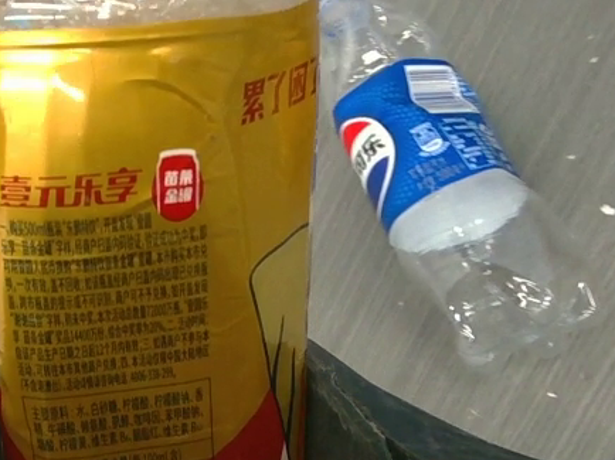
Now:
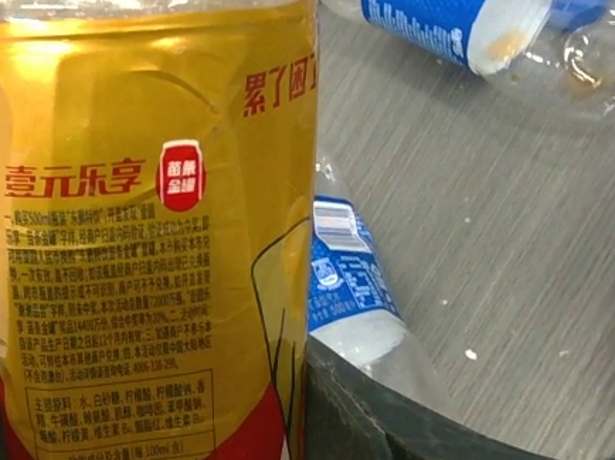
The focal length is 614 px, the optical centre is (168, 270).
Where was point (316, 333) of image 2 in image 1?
[418, 207]
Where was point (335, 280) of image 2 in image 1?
[439, 145]
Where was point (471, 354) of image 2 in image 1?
[608, 210]
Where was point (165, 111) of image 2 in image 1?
moved
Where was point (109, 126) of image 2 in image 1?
moved
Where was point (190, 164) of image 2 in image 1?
moved
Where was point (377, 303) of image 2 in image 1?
[491, 163]
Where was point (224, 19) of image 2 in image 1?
moved
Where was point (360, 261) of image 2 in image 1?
[467, 121]
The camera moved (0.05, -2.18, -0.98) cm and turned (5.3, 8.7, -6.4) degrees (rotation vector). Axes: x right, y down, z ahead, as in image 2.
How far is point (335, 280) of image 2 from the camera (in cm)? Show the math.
In image 1: (439, 145)
Lens distortion: small
Without the rotation = (439, 145) rotated by (-5.3, -8.7, 6.4) degrees = (340, 232)
Parallax in y = 232 − 280 = -48 px
Pixels from centre = 232 − 270 = -38 px
Depth = (focal length × move down − pixels from centre × move ahead) / parallax = (614 × (-2.18) − (-38) × (-0.98)) / (-48) = (-1338.52 − 37.24) / (-48) = -1375.76 / (-48) = 28.7 cm
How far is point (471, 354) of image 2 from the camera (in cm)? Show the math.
In image 1: (608, 210)
Lens distortion: small
Without the rotation = (608, 210) rotated by (-5.3, -8.7, 6.4) degrees = (480, 310)
Parallax in y = 310 − 354 = -44 px
Pixels from centre = 310 − 270 = 40 px
Depth = (focal length × move down − pixels from centre × move ahead) / parallax = (614 × (-2.18) − 40 × (-0.98)) / (-44) = (-1338.52 − (-39.2)) / (-44) = -1299.32 / (-44) = 29.5 cm
